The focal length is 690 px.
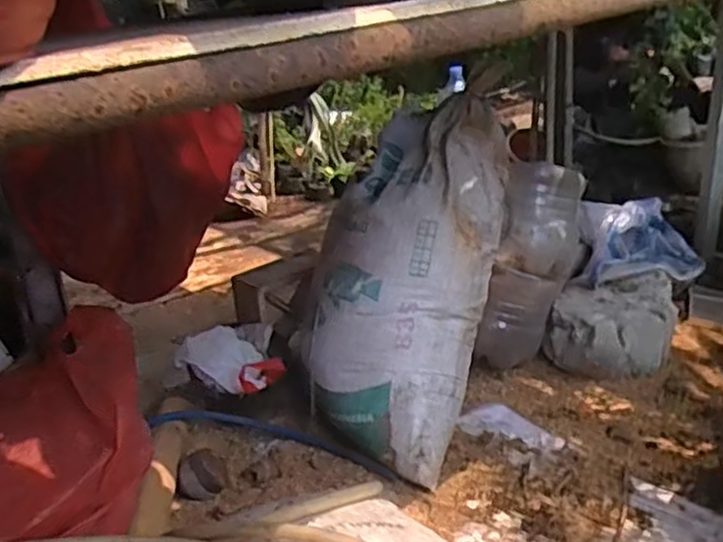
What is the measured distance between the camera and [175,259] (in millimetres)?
1397

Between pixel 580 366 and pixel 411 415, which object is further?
pixel 580 366

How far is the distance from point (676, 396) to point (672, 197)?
3.743 feet

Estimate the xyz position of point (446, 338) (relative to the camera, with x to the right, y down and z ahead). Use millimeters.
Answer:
(163, 130, 1337)

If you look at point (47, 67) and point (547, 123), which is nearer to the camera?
point (47, 67)

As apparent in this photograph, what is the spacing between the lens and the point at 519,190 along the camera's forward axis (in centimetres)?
150.6

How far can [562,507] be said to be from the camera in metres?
1.203

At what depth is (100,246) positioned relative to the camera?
119.8cm

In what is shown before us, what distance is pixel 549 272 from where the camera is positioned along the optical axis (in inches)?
59.05

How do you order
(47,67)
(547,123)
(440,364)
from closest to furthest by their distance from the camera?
(47,67) < (440,364) < (547,123)

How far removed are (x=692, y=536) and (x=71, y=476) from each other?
0.946 m

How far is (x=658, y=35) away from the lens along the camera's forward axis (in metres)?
2.110

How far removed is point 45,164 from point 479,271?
807 millimetres

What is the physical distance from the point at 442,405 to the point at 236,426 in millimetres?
476

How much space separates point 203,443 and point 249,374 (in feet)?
0.542

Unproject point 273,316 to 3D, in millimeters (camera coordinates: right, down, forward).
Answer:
(-202, 105, 1575)

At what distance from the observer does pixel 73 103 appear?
0.286m

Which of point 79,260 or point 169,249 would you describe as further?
point 169,249

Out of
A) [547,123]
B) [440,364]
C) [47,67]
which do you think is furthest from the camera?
[547,123]

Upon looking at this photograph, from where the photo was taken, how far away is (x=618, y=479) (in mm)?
1250

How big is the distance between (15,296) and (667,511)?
1.144 m

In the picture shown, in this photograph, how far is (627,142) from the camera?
2.550m

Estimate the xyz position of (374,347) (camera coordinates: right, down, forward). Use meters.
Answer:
(0.023, 0.145, 1.311)
